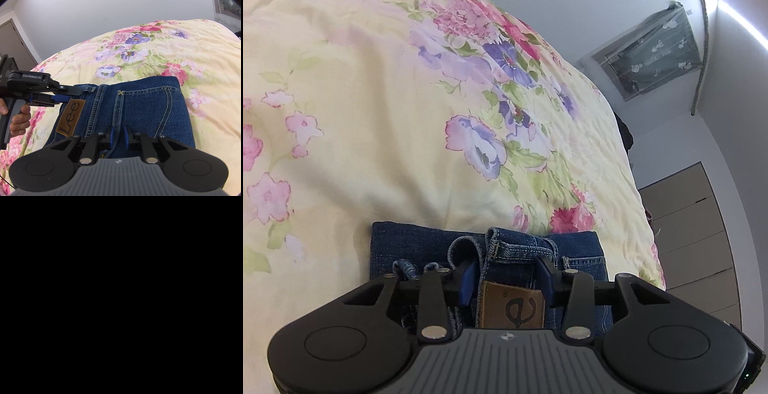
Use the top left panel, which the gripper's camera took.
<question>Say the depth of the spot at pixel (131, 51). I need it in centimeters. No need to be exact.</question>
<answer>Maybe 34cm.</answer>
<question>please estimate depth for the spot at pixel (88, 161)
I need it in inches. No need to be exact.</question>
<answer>Depth: 2in.</answer>
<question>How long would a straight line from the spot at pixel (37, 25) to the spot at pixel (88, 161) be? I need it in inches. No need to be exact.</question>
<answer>My estimate is 111in.</answer>
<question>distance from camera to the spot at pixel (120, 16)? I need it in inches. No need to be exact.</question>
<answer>The depth is 52in.</answer>
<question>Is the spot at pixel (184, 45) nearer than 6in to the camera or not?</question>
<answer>nope</answer>
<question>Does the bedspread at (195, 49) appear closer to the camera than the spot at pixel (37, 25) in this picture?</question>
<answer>yep</answer>
